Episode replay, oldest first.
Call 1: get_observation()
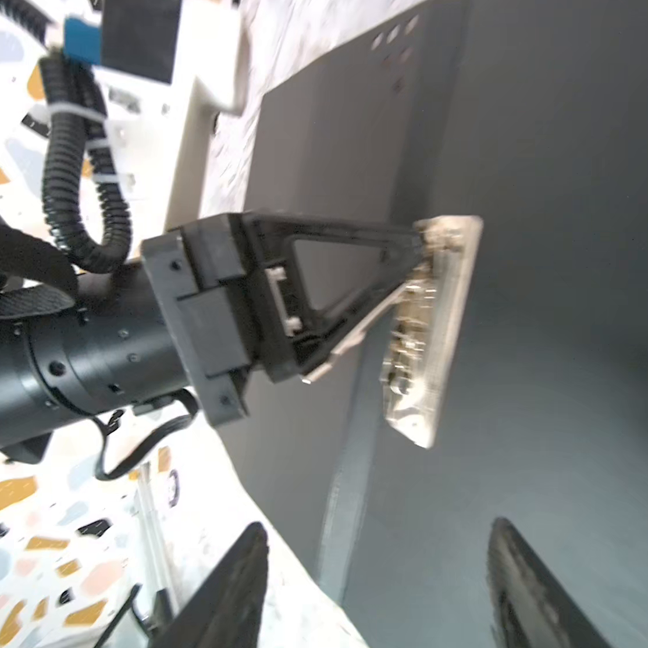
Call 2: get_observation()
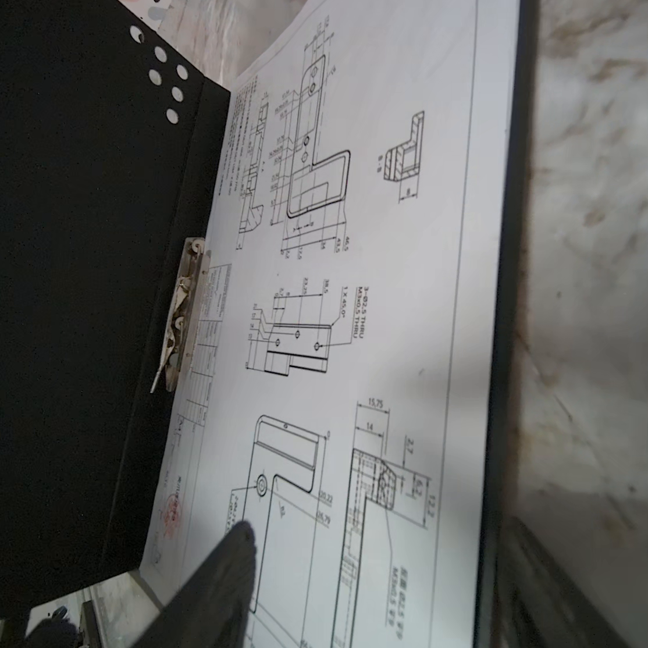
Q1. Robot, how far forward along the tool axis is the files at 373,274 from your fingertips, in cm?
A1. ~7.1 cm

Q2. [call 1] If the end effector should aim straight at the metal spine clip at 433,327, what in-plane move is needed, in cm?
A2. 2.8 cm to the right; 0.2 cm up

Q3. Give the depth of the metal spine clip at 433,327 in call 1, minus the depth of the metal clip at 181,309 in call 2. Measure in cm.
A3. -8.0 cm

